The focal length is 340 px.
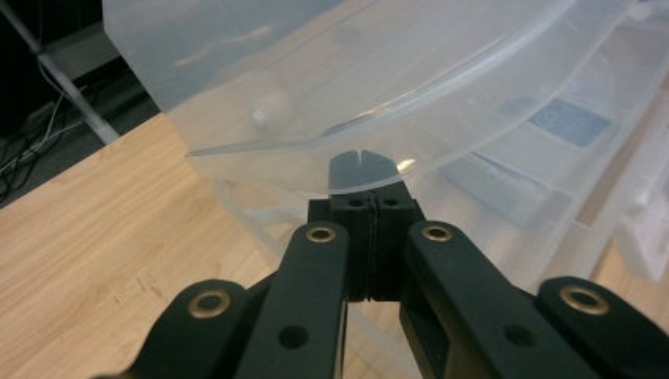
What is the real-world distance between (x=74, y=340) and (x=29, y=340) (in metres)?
0.038

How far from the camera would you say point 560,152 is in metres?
0.317

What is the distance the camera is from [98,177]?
14.53 inches

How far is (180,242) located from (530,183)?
31.1cm

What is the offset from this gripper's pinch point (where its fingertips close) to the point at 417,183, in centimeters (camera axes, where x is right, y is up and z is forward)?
(6.5, 0.7, 19.9)

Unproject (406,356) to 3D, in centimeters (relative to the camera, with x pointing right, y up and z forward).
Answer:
(4.7, -10.8, 22.2)

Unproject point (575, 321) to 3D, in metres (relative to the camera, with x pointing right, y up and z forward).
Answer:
(0.039, -0.022, 0.056)

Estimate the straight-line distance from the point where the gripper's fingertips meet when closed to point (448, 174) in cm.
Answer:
22.2

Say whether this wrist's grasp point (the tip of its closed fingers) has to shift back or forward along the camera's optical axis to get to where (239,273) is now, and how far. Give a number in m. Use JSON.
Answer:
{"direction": "forward", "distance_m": 0.162}

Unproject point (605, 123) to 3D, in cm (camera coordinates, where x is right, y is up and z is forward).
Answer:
(26.7, 6.5, 33.5)

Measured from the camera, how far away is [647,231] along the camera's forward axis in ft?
0.636

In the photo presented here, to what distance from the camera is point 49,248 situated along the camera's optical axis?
0.312 meters

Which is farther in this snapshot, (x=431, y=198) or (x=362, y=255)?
(x=431, y=198)

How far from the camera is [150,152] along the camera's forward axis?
38.7cm

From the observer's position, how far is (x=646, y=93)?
35.6 centimetres

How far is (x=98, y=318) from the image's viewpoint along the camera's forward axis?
263 mm

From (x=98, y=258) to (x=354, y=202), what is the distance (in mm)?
301

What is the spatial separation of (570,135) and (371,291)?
0.332 metres

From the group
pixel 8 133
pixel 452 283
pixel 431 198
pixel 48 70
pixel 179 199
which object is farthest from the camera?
pixel 8 133

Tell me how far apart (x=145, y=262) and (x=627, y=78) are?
0.525 metres

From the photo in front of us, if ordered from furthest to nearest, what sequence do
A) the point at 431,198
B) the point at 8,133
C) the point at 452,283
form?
the point at 8,133 → the point at 431,198 → the point at 452,283

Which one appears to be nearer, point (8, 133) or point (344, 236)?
point (344, 236)

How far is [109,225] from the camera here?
323mm

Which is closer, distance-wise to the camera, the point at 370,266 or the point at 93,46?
the point at 370,266

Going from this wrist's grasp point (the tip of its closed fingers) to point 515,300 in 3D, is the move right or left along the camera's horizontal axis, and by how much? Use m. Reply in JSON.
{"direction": "right", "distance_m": 0.021}

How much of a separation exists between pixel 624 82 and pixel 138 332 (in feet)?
1.726

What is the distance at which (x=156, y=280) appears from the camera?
279mm
